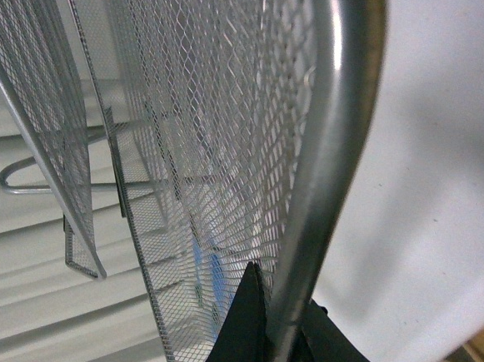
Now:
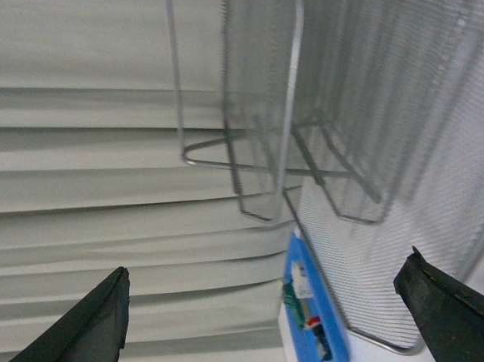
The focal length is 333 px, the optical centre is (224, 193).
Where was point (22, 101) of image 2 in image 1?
out of view
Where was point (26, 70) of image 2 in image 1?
out of view
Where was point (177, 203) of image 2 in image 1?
[35, 231]
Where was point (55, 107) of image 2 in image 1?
out of view
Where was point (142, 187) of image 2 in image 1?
out of view
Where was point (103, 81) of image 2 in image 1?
out of view
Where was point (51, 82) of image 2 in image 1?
out of view
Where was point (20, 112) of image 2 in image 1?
out of view
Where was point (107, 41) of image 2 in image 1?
out of view
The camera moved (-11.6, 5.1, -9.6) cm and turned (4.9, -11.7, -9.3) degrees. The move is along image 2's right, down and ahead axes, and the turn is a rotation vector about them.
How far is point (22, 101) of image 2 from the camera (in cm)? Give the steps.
Match in image 1: out of view, so can't triangulate
Depth: about 55.9 cm
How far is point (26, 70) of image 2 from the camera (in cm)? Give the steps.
Match in image 1: out of view, so can't triangulate
Depth: about 53.1 cm
